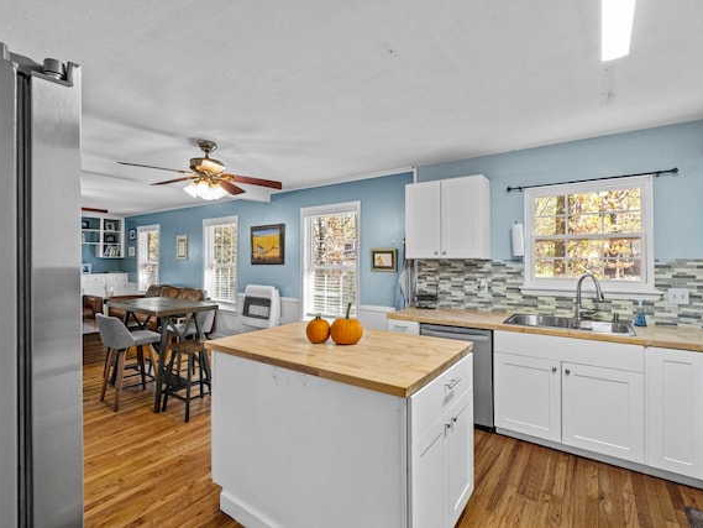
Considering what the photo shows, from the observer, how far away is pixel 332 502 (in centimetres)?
159

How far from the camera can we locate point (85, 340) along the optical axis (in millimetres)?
6309

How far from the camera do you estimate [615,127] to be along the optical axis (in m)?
2.84

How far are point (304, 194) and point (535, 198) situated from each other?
2940 mm

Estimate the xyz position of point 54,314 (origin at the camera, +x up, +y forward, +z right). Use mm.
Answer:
(-76, 568, -445)

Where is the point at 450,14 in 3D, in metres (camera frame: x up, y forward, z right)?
(1.07, 1.57, 0.42)

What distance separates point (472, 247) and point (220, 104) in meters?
2.38

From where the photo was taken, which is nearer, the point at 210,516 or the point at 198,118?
the point at 210,516

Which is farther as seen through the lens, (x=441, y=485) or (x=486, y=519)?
(x=486, y=519)

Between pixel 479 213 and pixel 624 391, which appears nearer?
pixel 624 391

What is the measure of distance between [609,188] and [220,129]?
319 cm

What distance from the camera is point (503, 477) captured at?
2.39 m

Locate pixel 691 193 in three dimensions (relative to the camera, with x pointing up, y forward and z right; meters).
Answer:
(0.52, 2.68, 2.53)

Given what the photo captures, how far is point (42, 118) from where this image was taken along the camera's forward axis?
1.84 feet

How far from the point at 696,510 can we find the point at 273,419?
243cm

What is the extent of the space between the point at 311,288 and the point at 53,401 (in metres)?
4.56

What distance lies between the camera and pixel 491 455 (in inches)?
105

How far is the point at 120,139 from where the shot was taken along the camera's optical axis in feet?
10.4

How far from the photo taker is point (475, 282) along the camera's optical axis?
3.63 m

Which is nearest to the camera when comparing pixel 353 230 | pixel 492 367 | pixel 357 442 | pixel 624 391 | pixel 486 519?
pixel 357 442

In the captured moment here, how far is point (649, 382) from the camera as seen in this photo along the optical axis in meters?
2.33

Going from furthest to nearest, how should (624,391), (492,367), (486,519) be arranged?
(492,367) > (624,391) > (486,519)

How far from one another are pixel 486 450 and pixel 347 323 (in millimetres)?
1657
